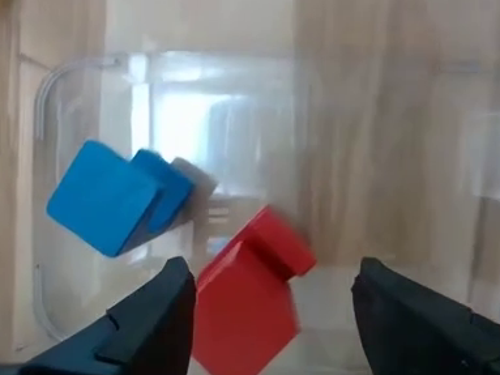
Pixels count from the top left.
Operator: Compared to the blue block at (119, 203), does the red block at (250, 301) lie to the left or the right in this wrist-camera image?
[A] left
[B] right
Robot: [B]
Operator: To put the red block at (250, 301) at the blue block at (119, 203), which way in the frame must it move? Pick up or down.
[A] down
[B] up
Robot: [B]
